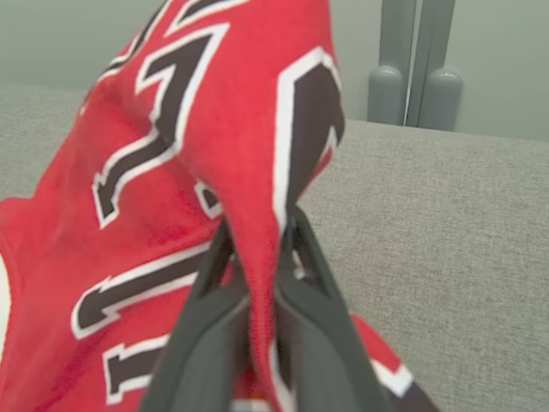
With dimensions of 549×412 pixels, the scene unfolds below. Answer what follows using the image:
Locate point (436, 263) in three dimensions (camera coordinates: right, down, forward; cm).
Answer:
(7.9, 2.7, 25.6)

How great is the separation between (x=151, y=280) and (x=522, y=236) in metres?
0.218

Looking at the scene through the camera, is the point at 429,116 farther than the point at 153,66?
Yes

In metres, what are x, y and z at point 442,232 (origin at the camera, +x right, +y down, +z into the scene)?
(0.087, 0.014, 0.270)

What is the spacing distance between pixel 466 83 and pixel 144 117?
1.808 feet

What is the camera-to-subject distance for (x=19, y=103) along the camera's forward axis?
402 millimetres

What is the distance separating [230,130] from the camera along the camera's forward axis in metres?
0.089

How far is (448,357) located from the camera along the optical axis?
0.724 ft

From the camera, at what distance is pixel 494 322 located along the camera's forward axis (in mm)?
231

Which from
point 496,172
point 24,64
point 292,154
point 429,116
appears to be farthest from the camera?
point 24,64

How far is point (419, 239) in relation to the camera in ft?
0.877

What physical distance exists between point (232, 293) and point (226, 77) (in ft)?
0.127

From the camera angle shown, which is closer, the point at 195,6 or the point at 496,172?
the point at 195,6

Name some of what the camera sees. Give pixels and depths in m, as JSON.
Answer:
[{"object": "garment", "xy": [215, 150], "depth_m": 0.089}]

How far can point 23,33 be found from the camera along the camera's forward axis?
715mm

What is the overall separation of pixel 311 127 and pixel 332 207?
196mm

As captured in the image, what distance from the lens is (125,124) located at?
117 millimetres

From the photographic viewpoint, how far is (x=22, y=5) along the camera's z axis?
26.69 inches
